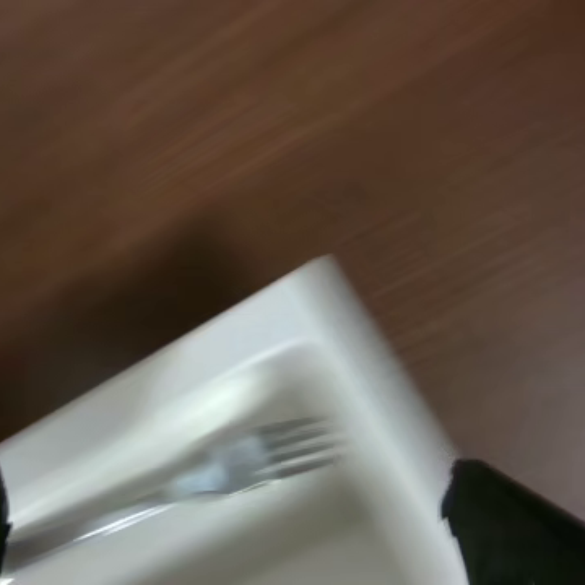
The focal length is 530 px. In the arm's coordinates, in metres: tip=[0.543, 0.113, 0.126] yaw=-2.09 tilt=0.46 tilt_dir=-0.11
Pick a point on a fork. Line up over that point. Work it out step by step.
Fork: at (285, 449)
Going straight down, the gripper lands at: (284, 374)
Error right in the image: about -0.001 m
Error up in the image: about -0.033 m
Image right, in the arm's axes = (cos(yaw), sin(yaw)) = (cos(-2.09), sin(-2.09)) = (-0.496, -0.868)
Image up, in the arm's axes = (-sin(yaw), cos(yaw)) = (0.868, -0.496)
Move = error right * image right + error up * image up = -0.001 * (-0.496, -0.868) + (-0.033) * (0.868, -0.496) = (-0.028, 0.017) m
New position = tip + move = (0.543, 0.113) + (-0.028, 0.017) = (0.515, 0.130) m
Distance to move = sqrt((-0.028)^2 + 0.017^2) = 0.033 m
Lined up before moving (within 0.02 m)? 0.033 >= 0.02, so no
